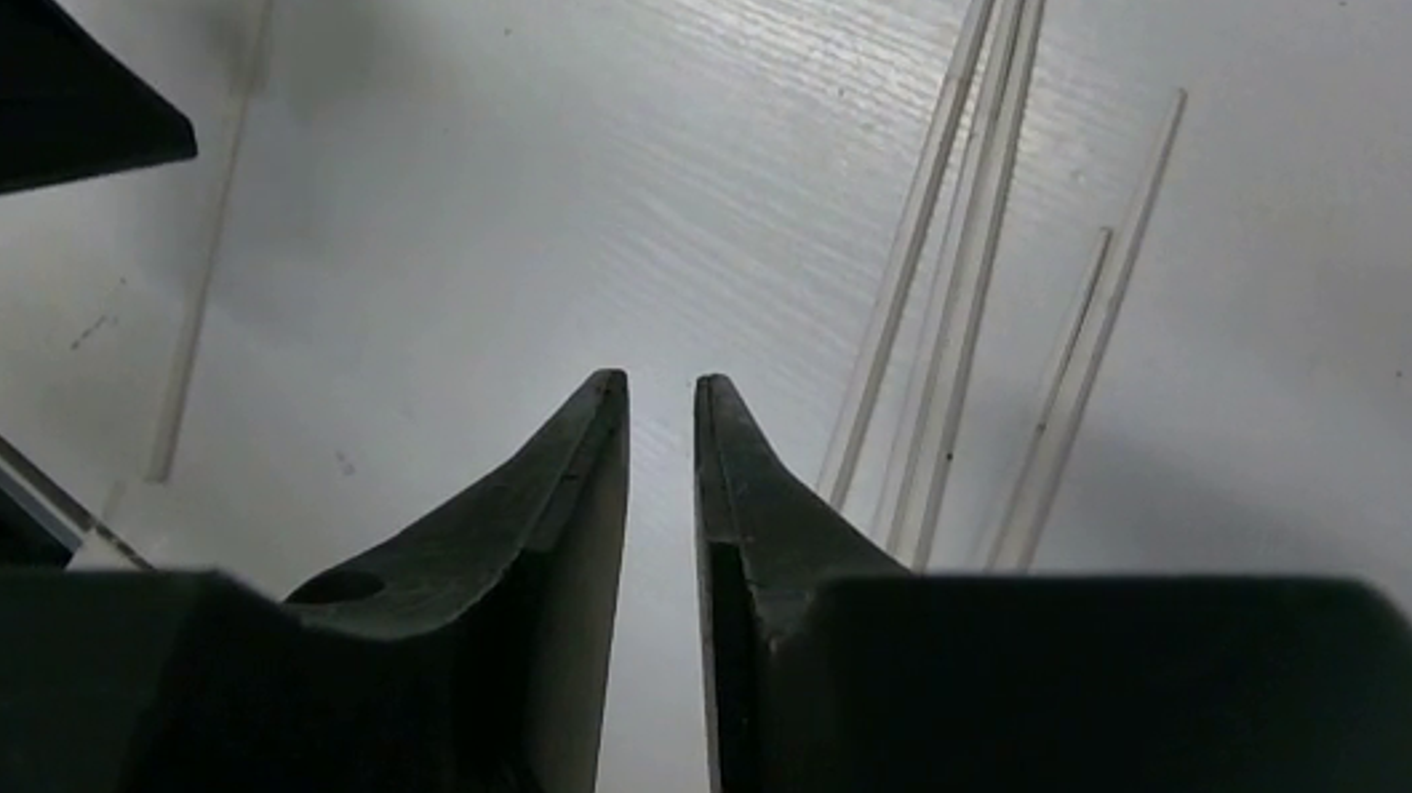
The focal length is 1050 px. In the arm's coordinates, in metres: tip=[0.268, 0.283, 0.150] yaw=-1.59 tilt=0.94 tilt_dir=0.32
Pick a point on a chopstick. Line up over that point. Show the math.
Chopstick: at (946, 121)
Where the gripper would land: (893, 336)
Gap right in the picture: about 0.014 m
Gap up in the picture: about 0.054 m
Picture right, in the arm's axes = (cos(yaw), sin(yaw)) = (cos(-1.59), sin(-1.59)) = (-0.019, -1.000)
Picture up, in the arm's axes = (-sin(yaw), cos(yaw)) = (1.000, -0.019)
Move = gap right * picture right + gap up * picture up = 0.014 * (-0.019, -1.000) + 0.054 * (1.000, -0.019) = (0.054, -0.015) m
Target = tip + move = (0.268, 0.283) + (0.054, -0.015) = (0.322, 0.268) m
Distance to move = sqrt(0.054^2 + (-0.015)^2) = 0.056 m
Lined up already (within 0.02 m)? 0.056 >= 0.02, so no
